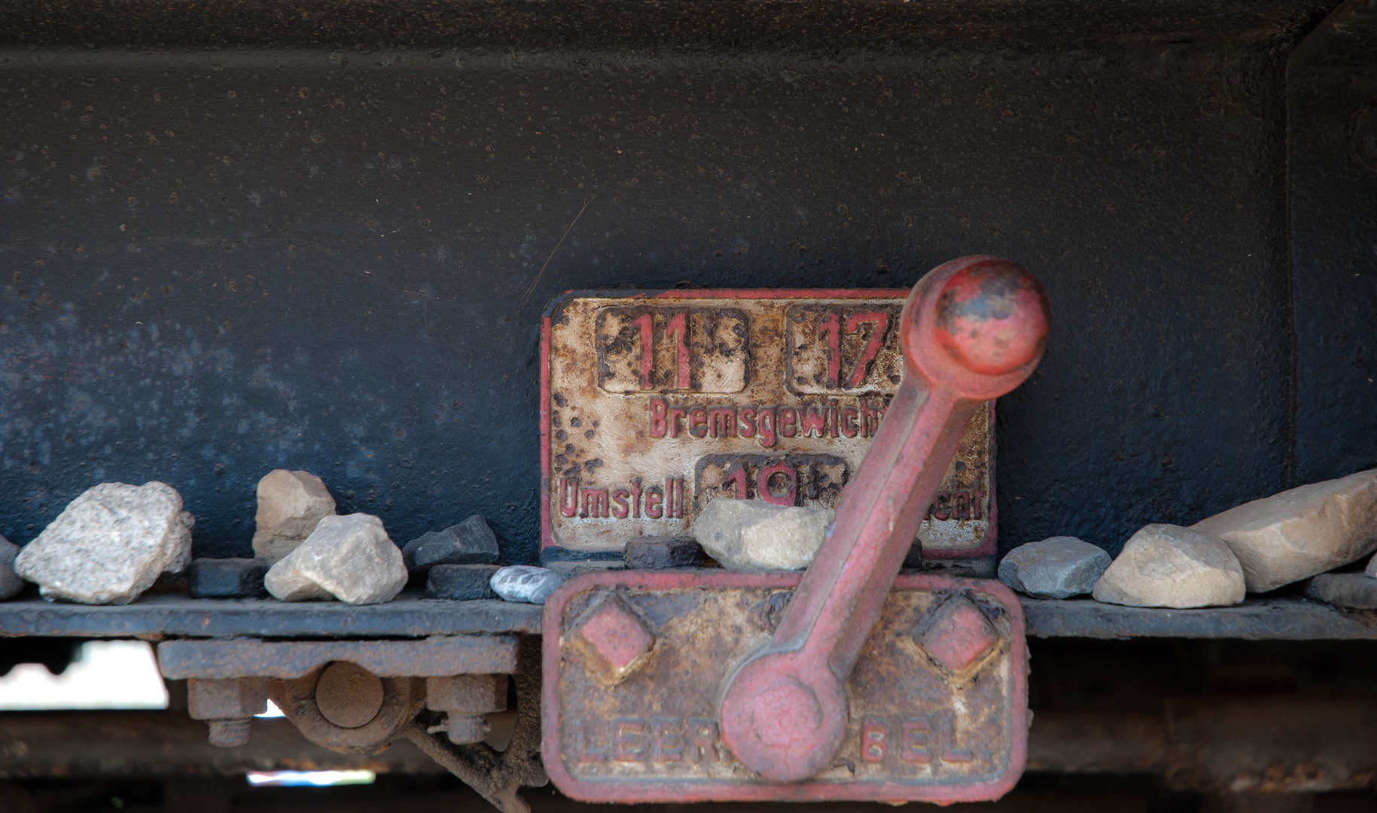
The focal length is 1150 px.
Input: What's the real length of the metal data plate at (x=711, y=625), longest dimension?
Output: Roughly 0.255 meters at its longest.
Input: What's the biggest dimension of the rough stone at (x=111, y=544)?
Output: around 0.105 meters
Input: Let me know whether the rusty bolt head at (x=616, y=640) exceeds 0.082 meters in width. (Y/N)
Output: N
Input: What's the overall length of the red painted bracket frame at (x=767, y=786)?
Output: My estimate is 0.256 meters.
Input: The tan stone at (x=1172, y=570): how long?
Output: Probably 0.079 meters.
